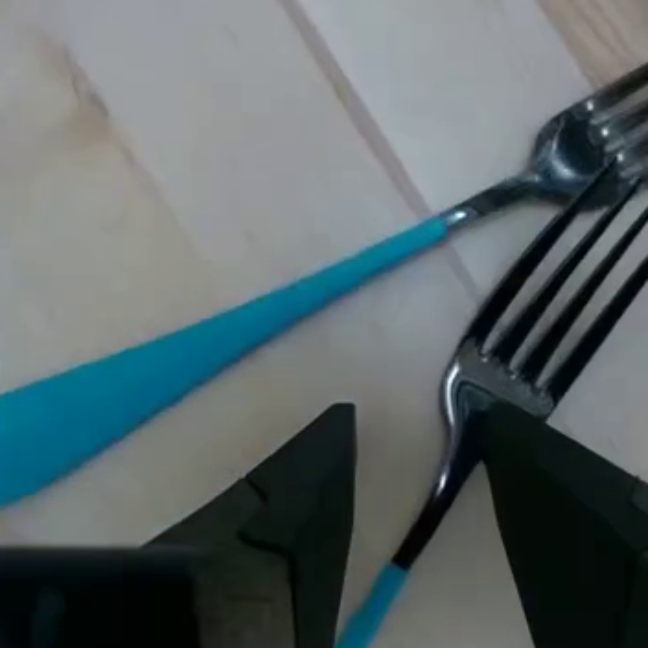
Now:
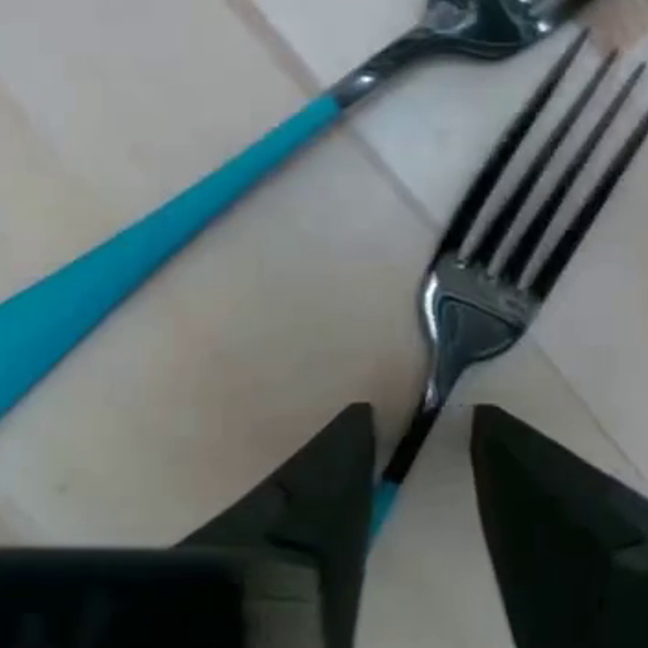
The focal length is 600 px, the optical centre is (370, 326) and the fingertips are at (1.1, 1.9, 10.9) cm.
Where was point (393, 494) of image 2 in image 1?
[401, 579]
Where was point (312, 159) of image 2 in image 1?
[410, 274]
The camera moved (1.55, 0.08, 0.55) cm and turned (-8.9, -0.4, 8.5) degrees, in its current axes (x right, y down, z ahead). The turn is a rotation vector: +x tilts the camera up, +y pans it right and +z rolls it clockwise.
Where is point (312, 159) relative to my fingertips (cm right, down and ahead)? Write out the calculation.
Same point in image 1: (410, 274)
Lens distortion: small
With the camera's turn undone = (410, 274) rotated by (8.9, 0.4, -8.5) degrees = (400, 172)
Disparity in x = 400 - 312 = 88 px
Pixels from centre = 400 - 370 = 30 px
Depth = (focal length * move right - pixels from centre * move ahead) / disparity = (600 * 1.55 - 30 * 0.55) / 88 = (930 - 16.5) / 88 = 913.5 / 88 = 10.4 cm
Right of the camera = (x - centre x) * depth / focal length = (312 - 370) * 10.4 / 600 = -1.0 cm
Down from the camera = (y - centre y) * depth / focal length = (159 - 326) * 10.4 / 600 = -2.9 cm
From the fingertips = (right, down, depth) - fingertips = (-1.0, -2.9, 10.4) - (1.1, 1.9, 10.9) = (-2.1, -4.8, -0.5) cm
Between the fingers? no
